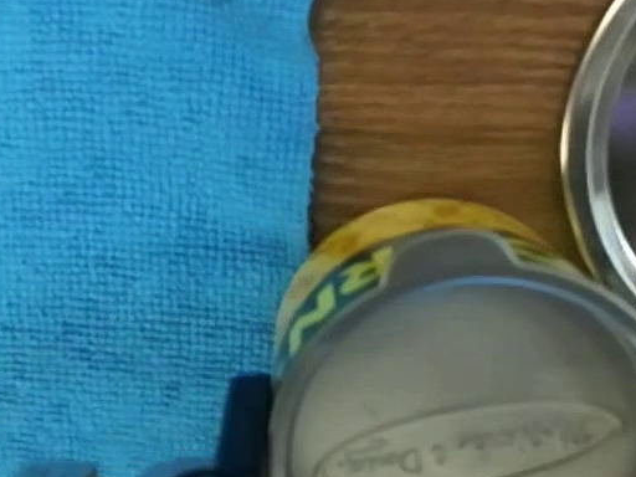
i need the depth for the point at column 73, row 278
199 millimeters
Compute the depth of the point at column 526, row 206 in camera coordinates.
189 millimeters
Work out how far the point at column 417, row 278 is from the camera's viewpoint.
141 millimeters
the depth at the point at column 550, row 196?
188 millimeters
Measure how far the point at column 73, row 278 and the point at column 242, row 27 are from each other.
65 millimeters
